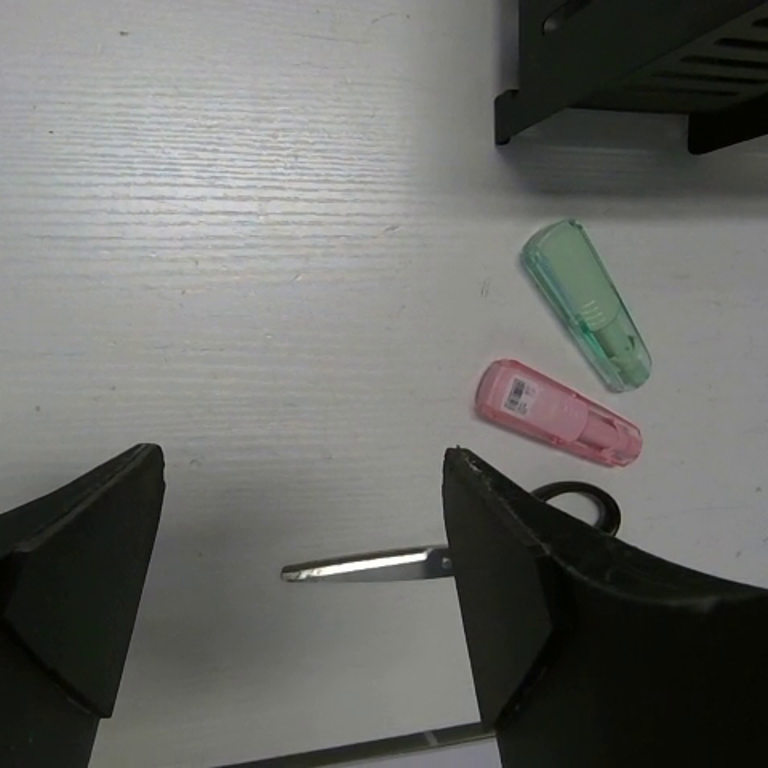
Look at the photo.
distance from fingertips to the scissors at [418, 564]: 14.7 centimetres.
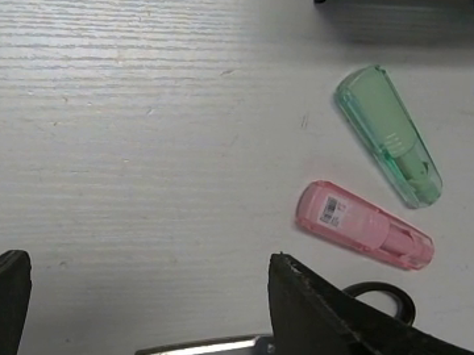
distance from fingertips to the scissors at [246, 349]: 14.6 centimetres.
